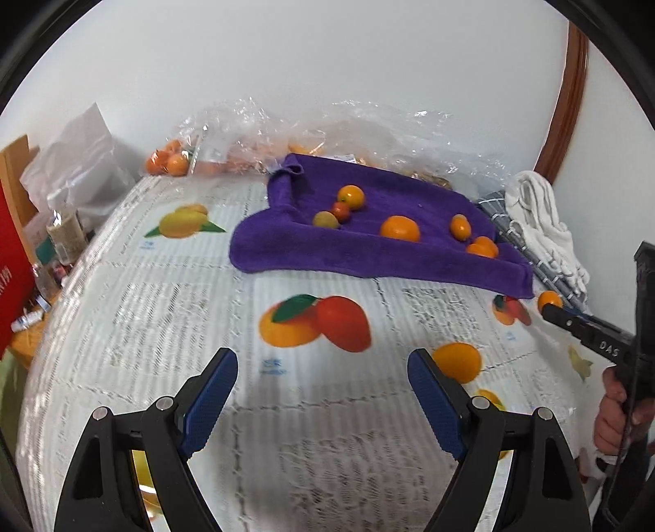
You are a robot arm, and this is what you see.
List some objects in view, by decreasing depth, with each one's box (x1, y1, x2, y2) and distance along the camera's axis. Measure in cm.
- checkered cloth: [477, 191, 586, 311], 41.5 cm
- clear plastic bag: [171, 99, 510, 200], 30.3 cm
- purple towel: [230, 154, 533, 298], 19.9 cm

